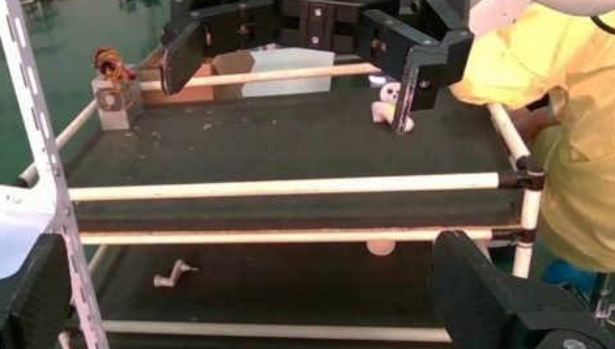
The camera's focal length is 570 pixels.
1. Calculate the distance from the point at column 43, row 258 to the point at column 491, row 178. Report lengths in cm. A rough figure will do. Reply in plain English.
The 3D distance between the point at column 43, row 258 and the point at column 491, row 178 comes to 106 centimeters.
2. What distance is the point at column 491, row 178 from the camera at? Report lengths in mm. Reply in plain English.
The point at column 491, row 178 has a depth from the camera of 1110 millimeters.
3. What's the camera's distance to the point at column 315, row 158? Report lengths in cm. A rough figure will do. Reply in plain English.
Seen from the camera, the point at column 315, row 158 lies at a depth of 136 centimeters.
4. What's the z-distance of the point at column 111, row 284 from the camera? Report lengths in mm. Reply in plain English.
From where the picture was taken, the point at column 111, row 284 is about 1553 millimeters away.
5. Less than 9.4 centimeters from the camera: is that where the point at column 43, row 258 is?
no
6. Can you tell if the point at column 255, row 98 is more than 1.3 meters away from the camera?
yes
